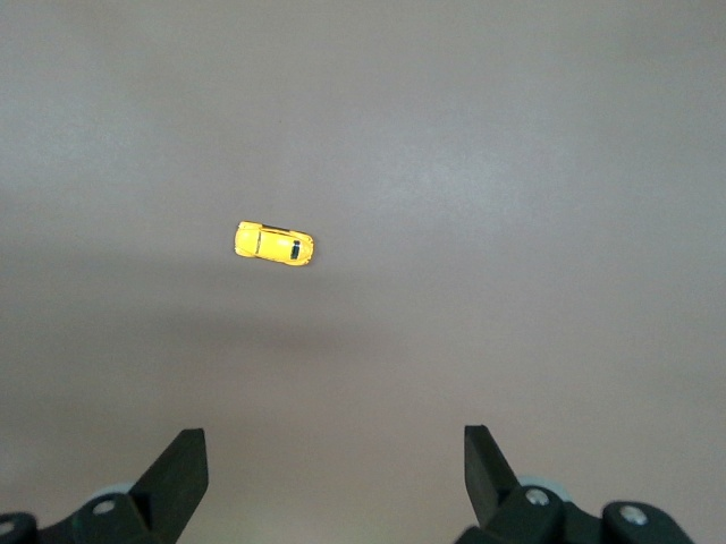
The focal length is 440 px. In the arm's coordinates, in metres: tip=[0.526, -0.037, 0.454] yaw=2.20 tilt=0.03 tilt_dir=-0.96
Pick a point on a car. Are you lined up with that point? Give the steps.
Car: pixel (272, 244)
Spot straight below the gripper: (364, 278)
Error right in the picture ≈ -0.118 m
Error up in the picture ≈ 0.052 m
Picture right, in the arm's axes = (cos(yaw), sin(yaw)) = (cos(2.20), sin(2.20)) = (-0.589, 0.808)
Picture up, in the arm's axes = (-sin(yaw), cos(yaw)) = (-0.808, -0.589)
Move = error right × picture right + error up × picture up = -0.118 × (-0.589, 0.808) + 0.052 × (-0.808, -0.589) = (0.027, -0.126) m
Target = tip + move = (0.526, -0.037) + (0.027, -0.126) = (0.553, -0.163) m
Length of the move = √(0.027² + (-0.126)²) = 0.129 m
Lined up (within 0.02 m)? 0.129 ≥ 0.02, so no
